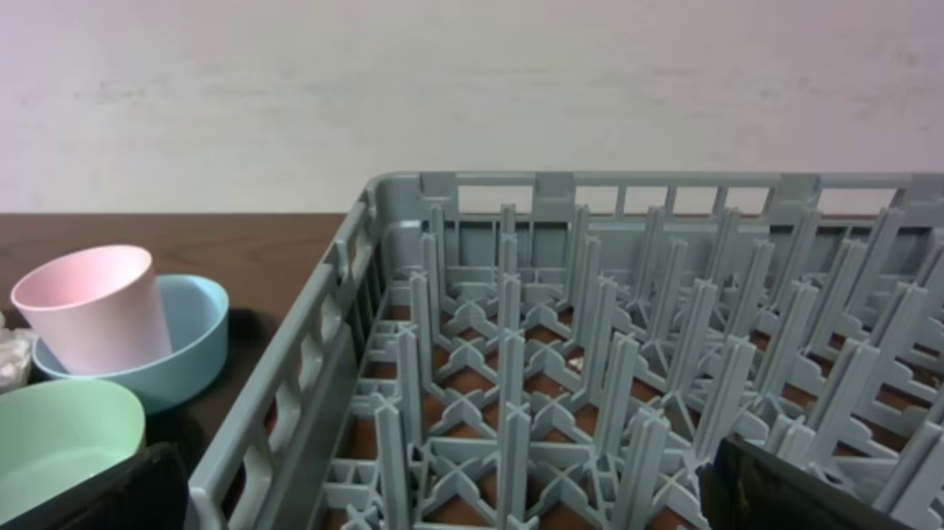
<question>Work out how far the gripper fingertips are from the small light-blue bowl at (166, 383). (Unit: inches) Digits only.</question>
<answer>11.6</answer>
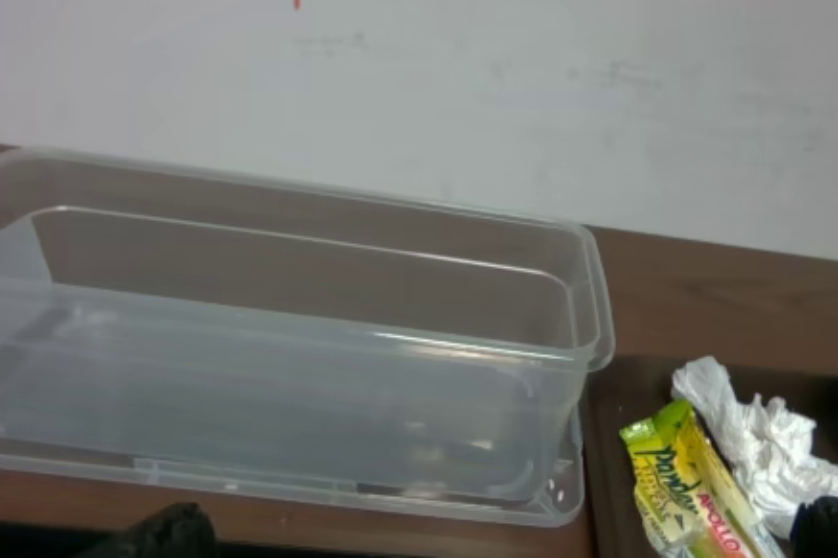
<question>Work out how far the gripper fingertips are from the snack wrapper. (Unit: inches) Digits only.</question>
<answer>9.4</answer>
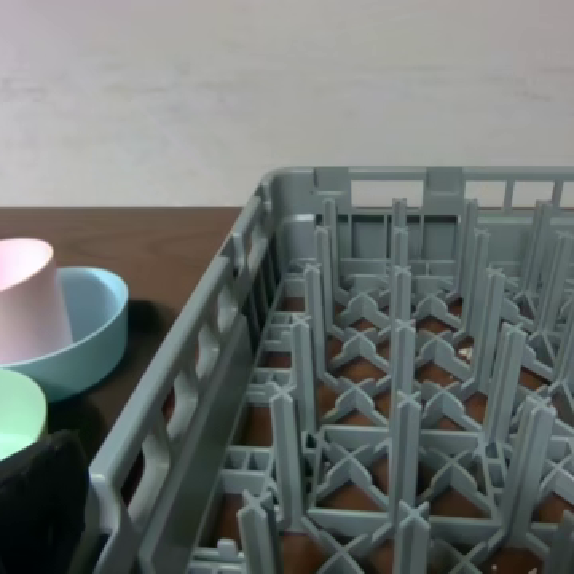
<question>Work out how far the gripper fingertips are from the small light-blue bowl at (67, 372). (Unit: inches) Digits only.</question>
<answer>11.6</answer>
